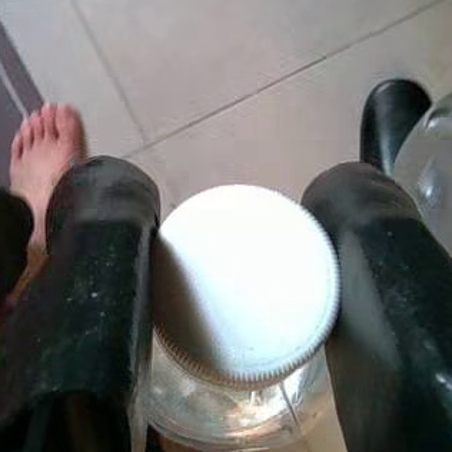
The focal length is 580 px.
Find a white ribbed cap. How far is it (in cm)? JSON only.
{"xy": [243, 288], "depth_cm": 7.8}
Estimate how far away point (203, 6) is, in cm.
62.3
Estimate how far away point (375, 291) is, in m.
0.07
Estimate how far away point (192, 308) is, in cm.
7.8
